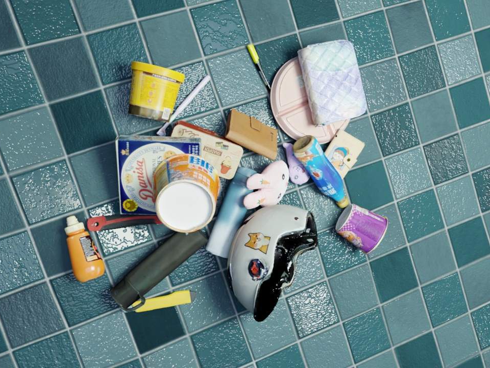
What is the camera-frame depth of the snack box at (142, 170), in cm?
105.2
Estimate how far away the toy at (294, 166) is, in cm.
117.8
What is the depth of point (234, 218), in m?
1.090
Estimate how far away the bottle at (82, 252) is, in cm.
104.9
